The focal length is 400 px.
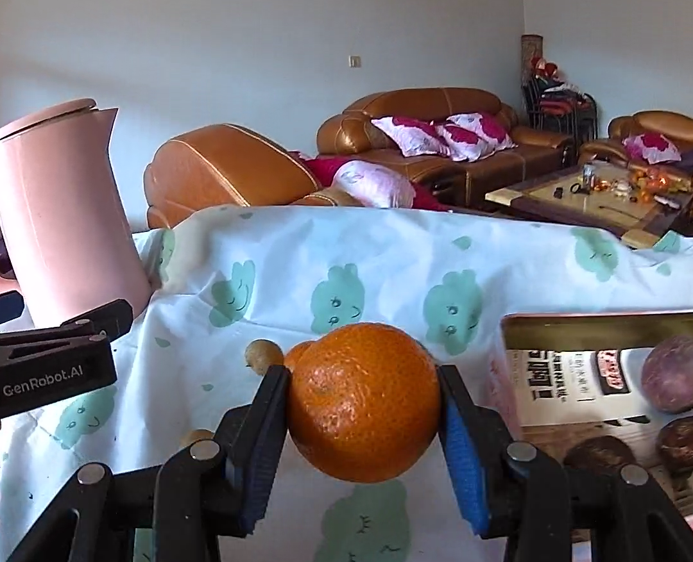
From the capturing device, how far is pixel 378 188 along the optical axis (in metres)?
1.327

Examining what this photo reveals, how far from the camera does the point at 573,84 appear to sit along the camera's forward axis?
3.437 meters

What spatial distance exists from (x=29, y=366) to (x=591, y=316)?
29.0cm

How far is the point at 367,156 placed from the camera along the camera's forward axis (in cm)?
229.9

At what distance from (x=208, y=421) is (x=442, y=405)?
17.8 centimetres

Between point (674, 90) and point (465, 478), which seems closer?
point (465, 478)

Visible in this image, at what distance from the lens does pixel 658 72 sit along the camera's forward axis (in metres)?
2.604

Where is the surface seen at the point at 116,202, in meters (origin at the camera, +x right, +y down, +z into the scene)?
(-0.224, -0.075, 0.332)

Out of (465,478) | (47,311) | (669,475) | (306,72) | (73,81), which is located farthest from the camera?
(306,72)

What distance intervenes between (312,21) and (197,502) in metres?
2.894

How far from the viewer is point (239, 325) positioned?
0.321 metres

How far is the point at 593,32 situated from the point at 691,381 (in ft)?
15.183

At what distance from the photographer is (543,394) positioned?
0.711ft

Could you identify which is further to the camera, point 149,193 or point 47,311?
point 149,193

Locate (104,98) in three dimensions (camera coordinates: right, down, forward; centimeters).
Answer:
(-136.7, -101.1, 172.9)

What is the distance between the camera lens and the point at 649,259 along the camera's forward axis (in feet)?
0.808

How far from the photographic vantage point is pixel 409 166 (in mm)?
2055
